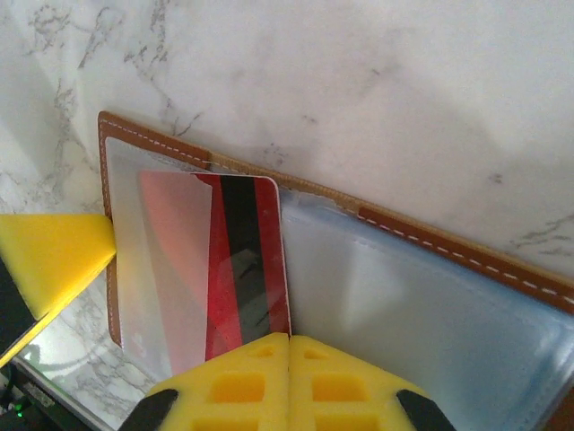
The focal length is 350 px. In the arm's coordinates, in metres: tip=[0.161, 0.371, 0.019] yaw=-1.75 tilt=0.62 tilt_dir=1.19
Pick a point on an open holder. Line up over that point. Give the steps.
Open holder: at (466, 257)
Spot straight below the gripper: (307, 337)
Offset right in the picture ≈ 0.037 m
Offset up in the picture ≈ 0.035 m
Picture right, in the arm's axes = (cos(yaw), sin(yaw)) = (cos(-1.75), sin(-1.75)) = (-0.178, -0.984)
Picture up, in the arm's axes = (-sin(yaw), cos(yaw)) = (0.984, -0.178)
Move = offset right * picture right + offset up * picture up = 0.037 * (-0.178, -0.984) + 0.035 * (0.984, -0.178) = (0.028, -0.043) m
Goal = tip + move = (0.161, 0.371) + (0.028, -0.043) = (0.189, 0.328) m
Distance to move = sqrt(0.028^2 + (-0.043)^2) = 0.051 m
Lined up already (within 0.02 m)? 0.051 >= 0.02, so no
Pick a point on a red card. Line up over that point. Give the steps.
Red card: at (242, 260)
Spot straight below the gripper: (307, 337)
Offset right in the picture ≈ -0.013 m
Offset up in the picture ≈ 0.024 m
Picture right, in the arm's axes = (cos(yaw), sin(yaw)) = (cos(-1.75), sin(-1.75)) = (-0.178, -0.984)
Picture up, in the arm's axes = (-sin(yaw), cos(yaw)) = (0.984, -0.178)
Move = offset right * picture right + offset up * picture up = -0.013 * (-0.178, -0.984) + 0.024 * (0.984, -0.178) = (0.026, 0.009) m
Goal = tip + move = (0.161, 0.371) + (0.026, 0.009) = (0.187, 0.380) m
Distance to move = sqrt(0.026^2 + 0.009^2) = 0.028 m
Lined up already (within 0.02 m)? 0.028 >= 0.02, so no
